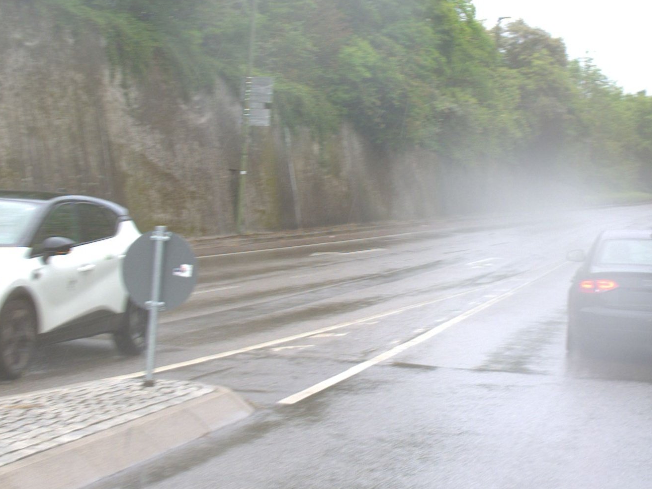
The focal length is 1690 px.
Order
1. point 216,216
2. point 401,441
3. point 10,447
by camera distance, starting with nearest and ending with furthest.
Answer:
point 10,447
point 401,441
point 216,216

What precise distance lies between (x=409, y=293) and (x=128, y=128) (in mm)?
10419

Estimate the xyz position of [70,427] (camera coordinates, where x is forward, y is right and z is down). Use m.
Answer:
(10.04, -1.51, 1.08)

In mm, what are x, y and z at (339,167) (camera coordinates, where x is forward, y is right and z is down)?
(48034, 388, -2171)

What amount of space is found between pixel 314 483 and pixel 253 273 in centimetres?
1923

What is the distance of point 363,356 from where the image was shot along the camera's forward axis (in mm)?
16885

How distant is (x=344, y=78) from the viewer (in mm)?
51325

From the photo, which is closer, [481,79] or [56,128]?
[56,128]

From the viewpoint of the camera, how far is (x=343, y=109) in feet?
159

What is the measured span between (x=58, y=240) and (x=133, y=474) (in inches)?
222

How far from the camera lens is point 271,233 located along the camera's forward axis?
40.4m

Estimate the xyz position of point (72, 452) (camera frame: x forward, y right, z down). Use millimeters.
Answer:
(9274, -1392, 1132)

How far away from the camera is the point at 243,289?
25.3 meters

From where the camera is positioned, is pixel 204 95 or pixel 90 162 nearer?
pixel 90 162

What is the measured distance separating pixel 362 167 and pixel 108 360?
115 ft

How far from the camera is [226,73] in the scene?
39.8m

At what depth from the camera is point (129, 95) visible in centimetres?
3453

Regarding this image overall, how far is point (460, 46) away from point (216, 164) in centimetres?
2098

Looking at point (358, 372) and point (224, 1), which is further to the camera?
point (224, 1)

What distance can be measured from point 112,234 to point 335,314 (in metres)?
6.24

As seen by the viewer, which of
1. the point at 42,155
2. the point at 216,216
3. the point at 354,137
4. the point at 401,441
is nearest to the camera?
the point at 401,441

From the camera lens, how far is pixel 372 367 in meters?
15.8

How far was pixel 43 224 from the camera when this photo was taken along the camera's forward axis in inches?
667
